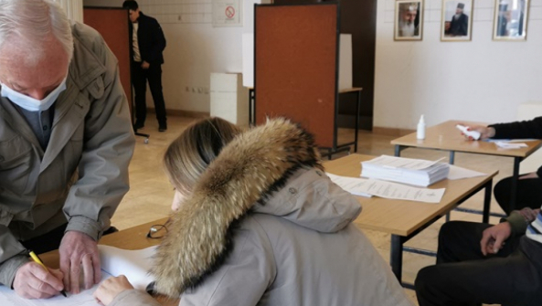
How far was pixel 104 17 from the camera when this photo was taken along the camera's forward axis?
25.1 ft

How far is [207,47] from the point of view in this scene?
981 centimetres

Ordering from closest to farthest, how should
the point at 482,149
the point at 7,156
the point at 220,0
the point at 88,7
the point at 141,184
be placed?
the point at 7,156 → the point at 482,149 → the point at 141,184 → the point at 88,7 → the point at 220,0

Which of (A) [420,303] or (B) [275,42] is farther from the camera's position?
(B) [275,42]

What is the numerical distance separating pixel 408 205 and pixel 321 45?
411 cm

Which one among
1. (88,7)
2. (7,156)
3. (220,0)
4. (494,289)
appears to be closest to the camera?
(7,156)

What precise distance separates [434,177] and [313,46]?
3.81 m

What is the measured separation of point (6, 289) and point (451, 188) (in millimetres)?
1770

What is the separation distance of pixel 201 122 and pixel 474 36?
7.05 meters

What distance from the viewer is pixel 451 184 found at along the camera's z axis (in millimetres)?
2668

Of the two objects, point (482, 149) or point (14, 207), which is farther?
point (482, 149)

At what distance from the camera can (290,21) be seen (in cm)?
636

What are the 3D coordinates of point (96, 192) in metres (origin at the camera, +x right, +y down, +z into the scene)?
(-0.47, 0.11, 1.68)

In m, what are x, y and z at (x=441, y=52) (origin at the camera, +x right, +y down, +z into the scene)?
(2.08, -1.23, 7.92)

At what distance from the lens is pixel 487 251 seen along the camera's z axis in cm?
249

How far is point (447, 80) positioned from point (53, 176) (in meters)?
6.89

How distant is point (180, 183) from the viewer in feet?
3.85

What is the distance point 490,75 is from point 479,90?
221mm

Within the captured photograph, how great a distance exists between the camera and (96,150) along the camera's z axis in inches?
68.9

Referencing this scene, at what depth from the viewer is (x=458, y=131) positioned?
13.0ft

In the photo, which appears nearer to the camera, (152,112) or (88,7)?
(88,7)

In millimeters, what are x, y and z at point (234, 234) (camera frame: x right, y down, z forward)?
(-63, 139, 1078)

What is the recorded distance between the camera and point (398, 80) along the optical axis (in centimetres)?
826
